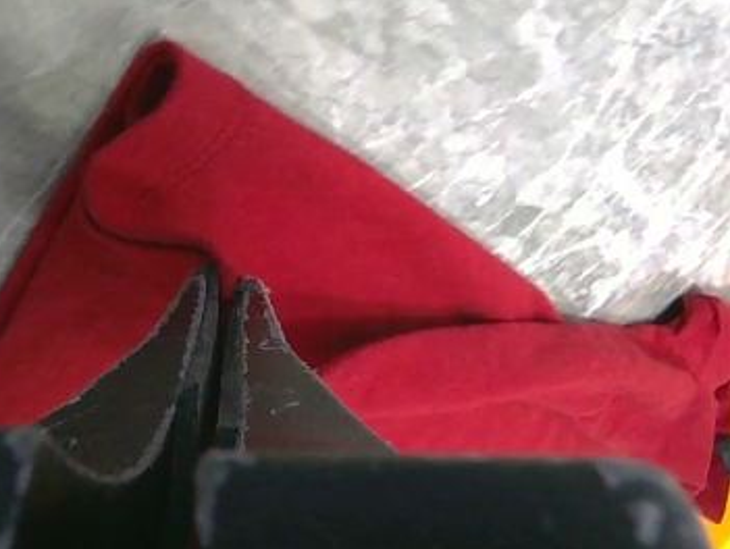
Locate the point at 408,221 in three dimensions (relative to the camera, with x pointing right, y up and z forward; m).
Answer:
(0.012, 0.016, 0.238)

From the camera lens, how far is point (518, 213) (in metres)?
0.29

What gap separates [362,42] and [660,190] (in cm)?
21.6

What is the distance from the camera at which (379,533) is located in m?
0.03

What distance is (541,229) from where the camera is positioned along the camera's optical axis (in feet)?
1.03

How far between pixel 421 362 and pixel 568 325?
102mm

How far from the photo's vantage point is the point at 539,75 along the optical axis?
252 millimetres

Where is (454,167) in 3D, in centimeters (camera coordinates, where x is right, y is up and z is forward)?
(2.7, 3.3, 25.1)

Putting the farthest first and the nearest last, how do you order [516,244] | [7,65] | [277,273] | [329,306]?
1. [516,244]
2. [329,306]
3. [277,273]
4. [7,65]

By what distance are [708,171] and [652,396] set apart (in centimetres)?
12.3

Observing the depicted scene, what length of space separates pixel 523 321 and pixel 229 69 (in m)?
0.18

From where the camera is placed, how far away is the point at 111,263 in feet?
0.58

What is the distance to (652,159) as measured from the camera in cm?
34.2

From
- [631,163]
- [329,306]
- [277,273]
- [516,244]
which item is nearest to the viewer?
[277,273]

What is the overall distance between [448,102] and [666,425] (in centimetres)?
33.2

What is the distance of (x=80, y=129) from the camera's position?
0.15 meters

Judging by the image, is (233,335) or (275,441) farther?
(233,335)

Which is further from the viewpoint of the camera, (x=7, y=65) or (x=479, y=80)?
(x=479, y=80)

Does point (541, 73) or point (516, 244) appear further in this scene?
point (516, 244)

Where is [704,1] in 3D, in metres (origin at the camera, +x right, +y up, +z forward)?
(0.119, 0.097, 0.295)

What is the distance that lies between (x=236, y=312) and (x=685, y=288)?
1.312 feet

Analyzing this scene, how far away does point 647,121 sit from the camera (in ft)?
1.05

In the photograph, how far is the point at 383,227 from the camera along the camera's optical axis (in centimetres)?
23.2
